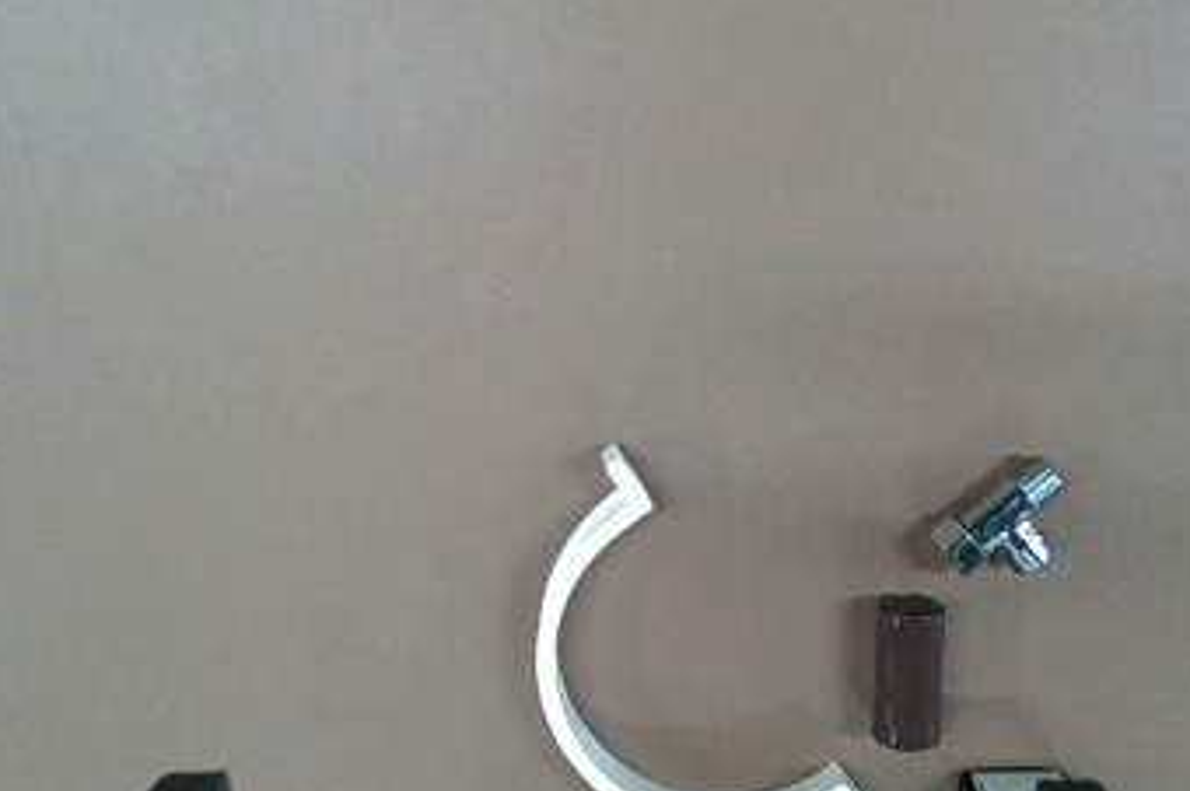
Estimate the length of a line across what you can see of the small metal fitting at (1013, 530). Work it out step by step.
Real size ≈ 4.2 cm
Edges: (985, 491), (1040, 568)
Size in the image = √((1040 - 985)² + (568 - 491)²) = 95 px
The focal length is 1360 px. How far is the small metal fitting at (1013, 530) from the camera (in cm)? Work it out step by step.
Depth = focal length · real size / size in the image = 1360 · 4.2 / 95 = 60.1 cm
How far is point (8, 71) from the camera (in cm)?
53.1
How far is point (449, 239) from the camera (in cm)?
55.5
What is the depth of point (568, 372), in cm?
56.7
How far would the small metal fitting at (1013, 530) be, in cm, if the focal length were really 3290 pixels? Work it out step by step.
Depth = focal length · real size / size in the image = 3290 · 4.2 / 95 = 145.5 cm
